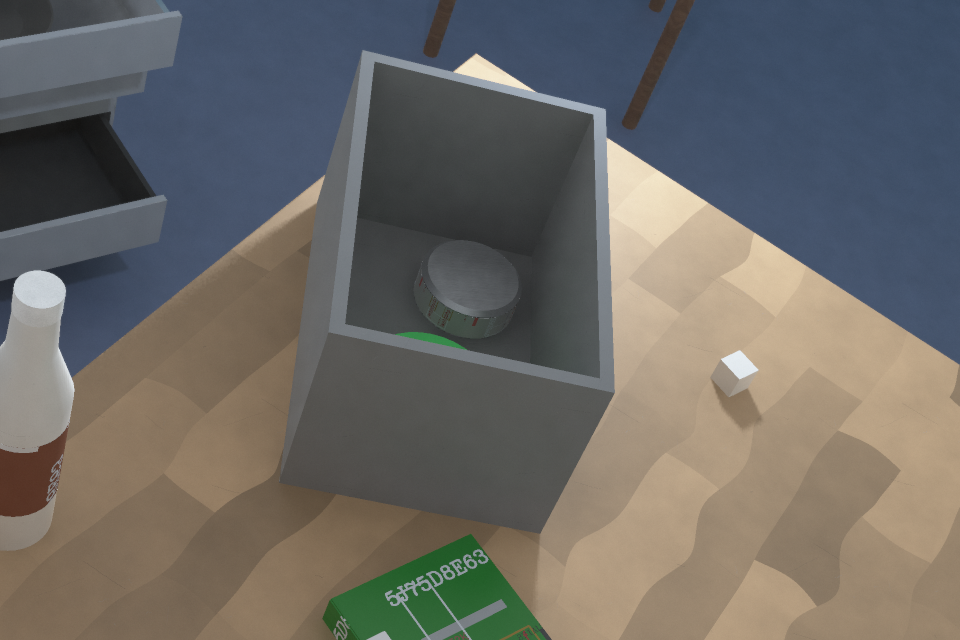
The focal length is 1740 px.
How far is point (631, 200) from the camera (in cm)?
159.2
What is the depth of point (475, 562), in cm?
124.0
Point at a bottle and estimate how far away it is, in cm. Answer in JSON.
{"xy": [32, 410], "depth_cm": 106.8}
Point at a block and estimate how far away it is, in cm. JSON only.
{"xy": [734, 373], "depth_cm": 144.4}
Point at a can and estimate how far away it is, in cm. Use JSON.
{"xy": [467, 289], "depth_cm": 140.2}
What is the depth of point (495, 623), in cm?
121.0
